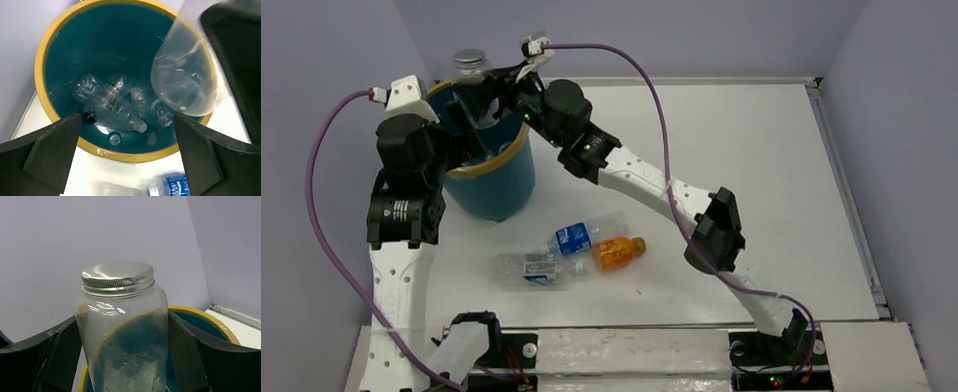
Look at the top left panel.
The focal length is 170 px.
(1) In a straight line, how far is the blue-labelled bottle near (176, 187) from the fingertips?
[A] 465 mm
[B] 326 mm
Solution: B
